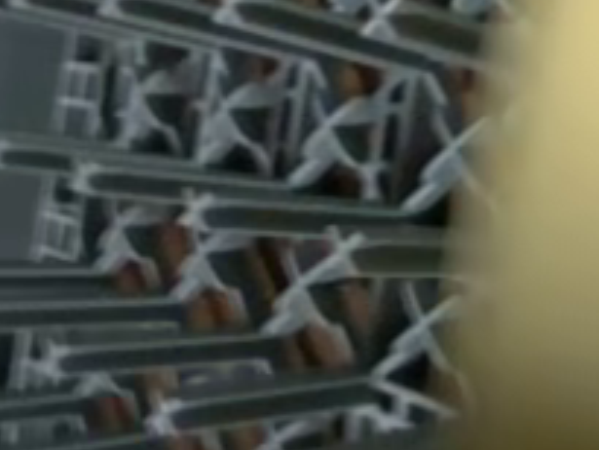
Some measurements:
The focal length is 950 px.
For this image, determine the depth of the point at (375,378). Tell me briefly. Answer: In this image, the depth of the point at (375,378) is roughly 30.5 centimeters.
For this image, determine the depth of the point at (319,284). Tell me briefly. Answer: In this image, the depth of the point at (319,284) is roughly 32.4 centimeters.
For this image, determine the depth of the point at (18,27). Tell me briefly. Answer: In this image, the depth of the point at (18,27) is roughly 42.2 centimeters.
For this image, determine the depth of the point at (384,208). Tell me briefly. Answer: In this image, the depth of the point at (384,208) is roughly 30.0 centimeters.
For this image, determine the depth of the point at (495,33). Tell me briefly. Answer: In this image, the depth of the point at (495,33) is roughly 22.8 centimeters.
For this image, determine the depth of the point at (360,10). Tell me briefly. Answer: In this image, the depth of the point at (360,10) is roughly 32.0 centimeters.
